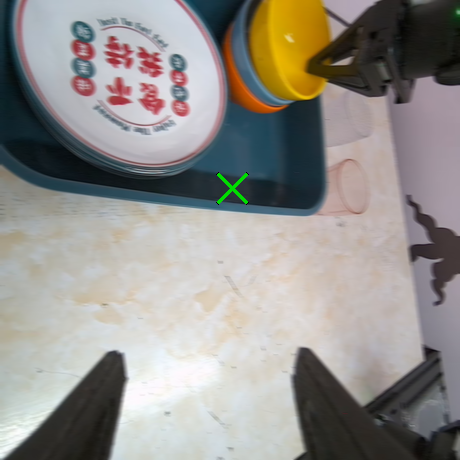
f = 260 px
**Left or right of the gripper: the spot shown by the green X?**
Right.

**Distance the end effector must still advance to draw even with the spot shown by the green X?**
25.8 cm.

